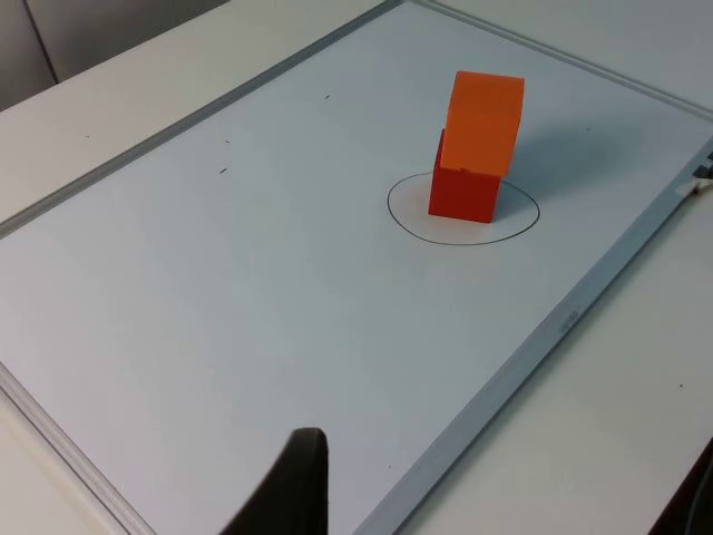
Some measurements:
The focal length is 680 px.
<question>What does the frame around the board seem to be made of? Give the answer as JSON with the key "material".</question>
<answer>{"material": "metal"}</answer>
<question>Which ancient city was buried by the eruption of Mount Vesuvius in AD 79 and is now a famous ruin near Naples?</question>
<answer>Pompeii</answer>
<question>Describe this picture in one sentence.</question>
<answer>An orange block sits on top of a red block inside a thin drawn loop on a white board with a grey frame, with a dark gripper part at the bottom edge.</answer>
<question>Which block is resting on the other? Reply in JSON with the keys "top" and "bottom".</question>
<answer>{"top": "orange block", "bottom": "red block"}</answer>
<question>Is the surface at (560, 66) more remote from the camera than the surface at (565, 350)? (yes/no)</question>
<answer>yes</answer>
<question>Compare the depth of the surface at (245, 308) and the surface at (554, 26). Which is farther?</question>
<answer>surface at (554, 26)</answer>
